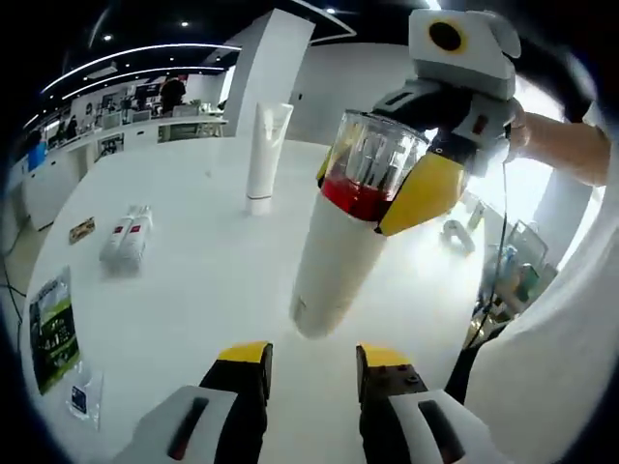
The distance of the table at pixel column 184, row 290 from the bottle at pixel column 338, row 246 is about 175 millimeters.
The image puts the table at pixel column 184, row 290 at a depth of 182 millimeters.
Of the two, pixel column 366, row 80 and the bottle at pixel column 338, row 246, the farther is pixel column 366, row 80.
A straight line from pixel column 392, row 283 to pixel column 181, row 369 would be 281 millimeters long.
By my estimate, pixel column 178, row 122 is 1496 millimeters from the camera.
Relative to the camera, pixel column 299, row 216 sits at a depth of 367 millimeters.
